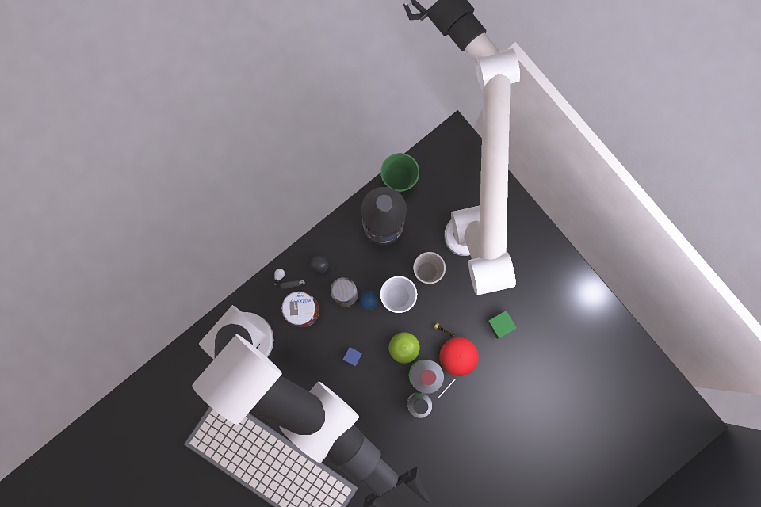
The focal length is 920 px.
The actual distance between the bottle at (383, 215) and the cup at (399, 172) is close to 1.0 ft.
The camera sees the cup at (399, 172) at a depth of 6.7 ft.
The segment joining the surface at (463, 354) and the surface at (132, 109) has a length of 4.7 ft.
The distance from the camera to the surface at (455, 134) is 6.7 ft.
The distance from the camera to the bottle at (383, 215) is 5.7 ft.
